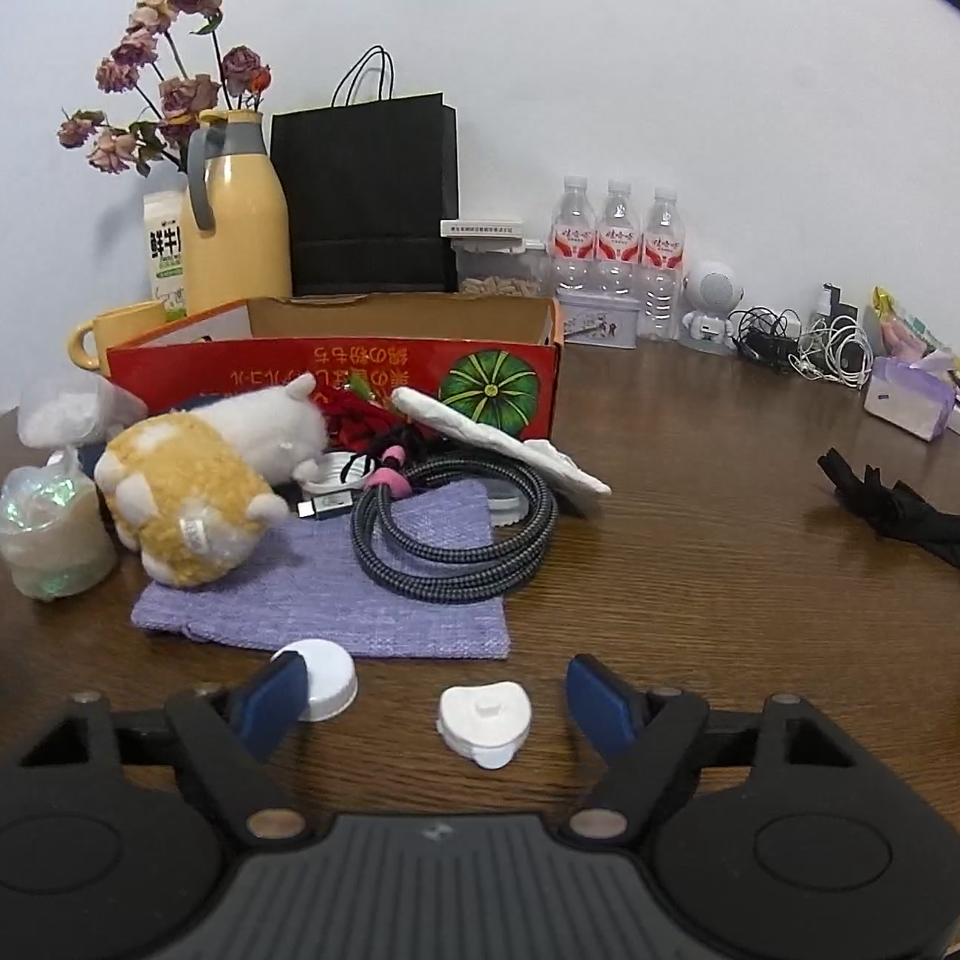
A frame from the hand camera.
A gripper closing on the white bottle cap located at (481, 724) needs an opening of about 3 cm.
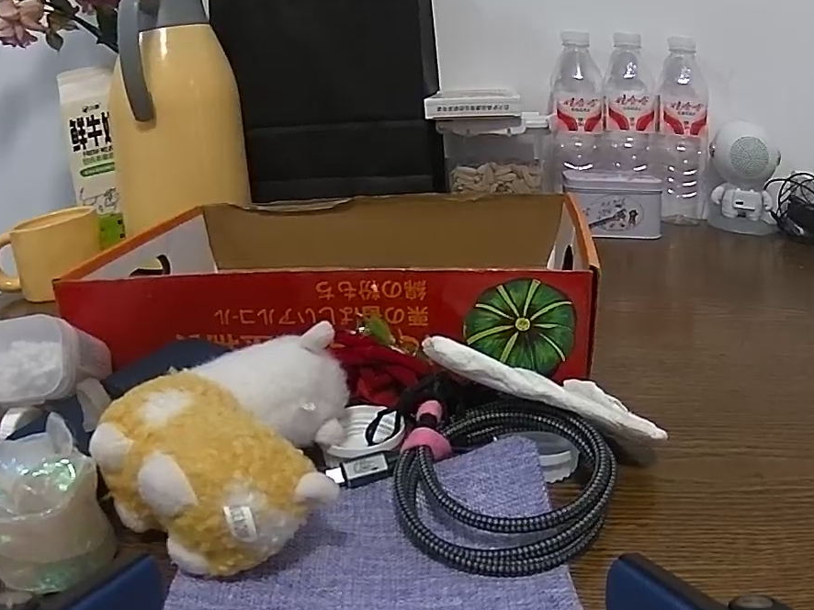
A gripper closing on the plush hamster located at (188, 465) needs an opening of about 5 cm.
